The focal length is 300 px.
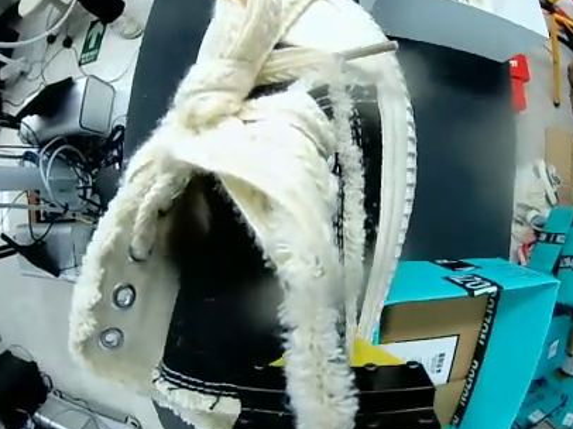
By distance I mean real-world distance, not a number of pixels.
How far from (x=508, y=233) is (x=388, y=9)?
436mm

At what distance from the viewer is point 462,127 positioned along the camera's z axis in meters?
0.419

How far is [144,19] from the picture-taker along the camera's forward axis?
114.5 cm

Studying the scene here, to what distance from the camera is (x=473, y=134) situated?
419mm

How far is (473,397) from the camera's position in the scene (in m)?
0.414

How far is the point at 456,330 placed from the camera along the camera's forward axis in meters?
0.443

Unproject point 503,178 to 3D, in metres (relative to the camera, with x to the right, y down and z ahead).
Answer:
(0.378, -0.071, 0.422)

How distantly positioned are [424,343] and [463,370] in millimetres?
129

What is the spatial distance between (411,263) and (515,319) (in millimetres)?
213

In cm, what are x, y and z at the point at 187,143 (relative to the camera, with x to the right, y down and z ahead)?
(-2.6, -1.8, 7.3)

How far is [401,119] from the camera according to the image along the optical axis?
0.293 ft

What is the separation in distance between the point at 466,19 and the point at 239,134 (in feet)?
1.448

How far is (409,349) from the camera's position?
0.449 meters

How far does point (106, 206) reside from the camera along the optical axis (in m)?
1.064

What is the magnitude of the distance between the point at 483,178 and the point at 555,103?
1.483 meters

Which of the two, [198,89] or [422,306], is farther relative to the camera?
[422,306]

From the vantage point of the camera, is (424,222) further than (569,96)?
No

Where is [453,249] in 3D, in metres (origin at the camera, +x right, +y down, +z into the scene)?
(0.274, 0.056, 0.434)

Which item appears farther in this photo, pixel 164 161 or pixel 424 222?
pixel 424 222

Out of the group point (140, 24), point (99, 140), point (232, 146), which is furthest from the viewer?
point (140, 24)

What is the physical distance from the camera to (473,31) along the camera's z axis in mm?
332

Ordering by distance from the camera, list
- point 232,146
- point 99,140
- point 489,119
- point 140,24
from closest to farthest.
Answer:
point 232,146 < point 489,119 < point 99,140 < point 140,24

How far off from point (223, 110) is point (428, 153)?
42.9 centimetres
